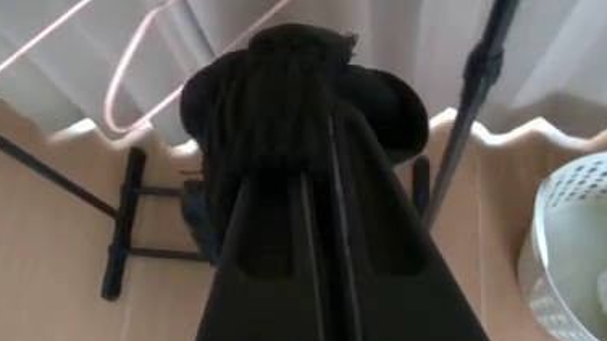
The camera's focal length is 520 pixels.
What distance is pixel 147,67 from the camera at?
roughly 1115 millimetres
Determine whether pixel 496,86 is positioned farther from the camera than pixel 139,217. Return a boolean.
false
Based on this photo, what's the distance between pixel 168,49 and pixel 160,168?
roughly 467 millimetres
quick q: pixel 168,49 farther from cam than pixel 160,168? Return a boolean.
false
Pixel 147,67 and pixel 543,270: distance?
roughly 869 millimetres
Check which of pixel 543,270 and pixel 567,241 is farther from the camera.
pixel 567,241
